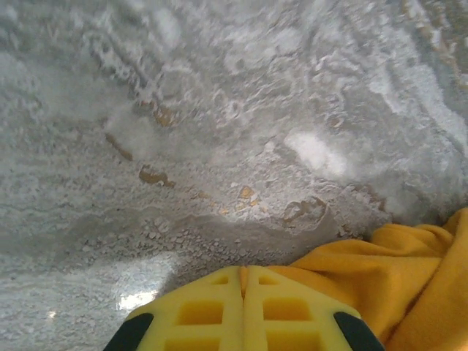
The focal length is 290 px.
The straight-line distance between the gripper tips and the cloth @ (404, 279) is 6.4 centimetres.
